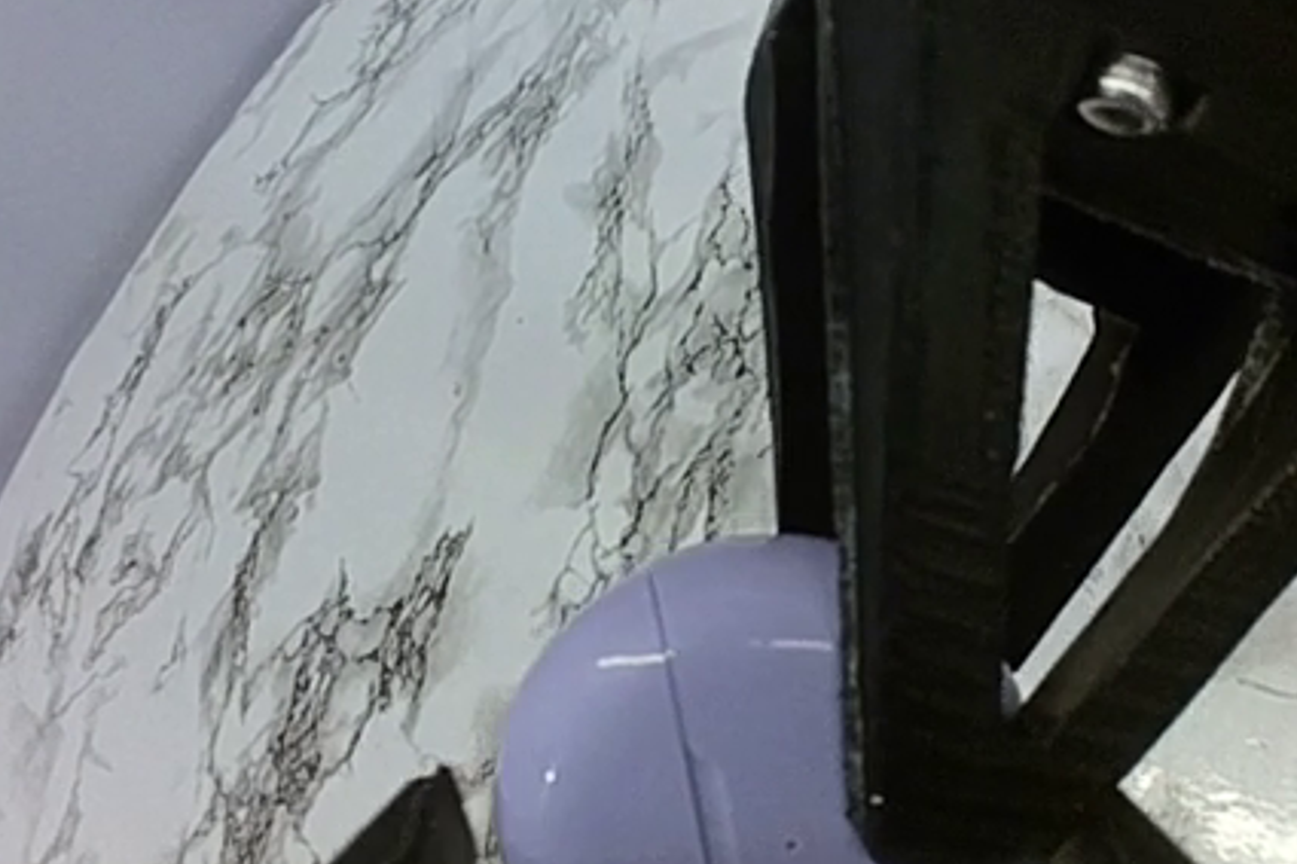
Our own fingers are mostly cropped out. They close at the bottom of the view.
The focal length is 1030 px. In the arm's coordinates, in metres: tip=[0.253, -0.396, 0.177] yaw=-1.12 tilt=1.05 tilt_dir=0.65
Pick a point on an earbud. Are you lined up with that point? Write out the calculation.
Earbud: pixel (685, 856)
Where the gripper would land if lowered straight down: (758, 832)
Offset right in the image ≈ 0.000 m
Offset up in the image ≈ -0.003 m
Image right, in the arm's axes = (cos(yaw), sin(yaw)) = (cos(-1.12), sin(-1.12)) = (0.436, -0.900)
Image up, in the arm's axes = (-sin(yaw), cos(yaw)) = (0.900, 0.436)
Move = offset right × image right + offset up × image up = 0.000 × (0.436, -0.900) + (-0.003) × (0.900, 0.436) = (-0.003, -0.001) m
Target = tip + move = (0.253, -0.396) + (-0.003, -0.001) = (0.250, -0.397) m
Distance to move = √((-0.003)² + (-0.001)²) = 0.003 m
Lined up (within 0.02 m)? 0.003 < 0.02, so yes
